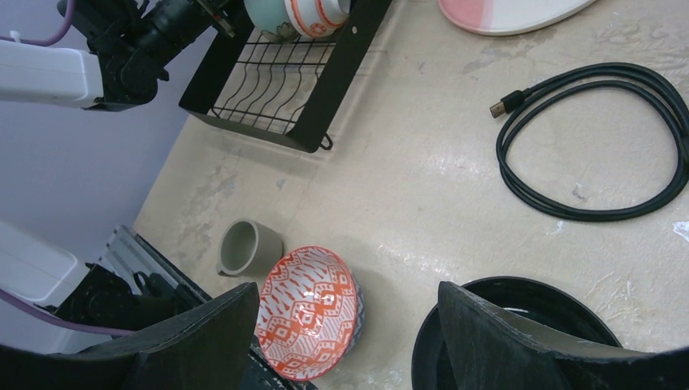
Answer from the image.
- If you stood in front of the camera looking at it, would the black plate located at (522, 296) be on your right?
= no
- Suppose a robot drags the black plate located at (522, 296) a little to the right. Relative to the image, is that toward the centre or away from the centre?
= away from the centre
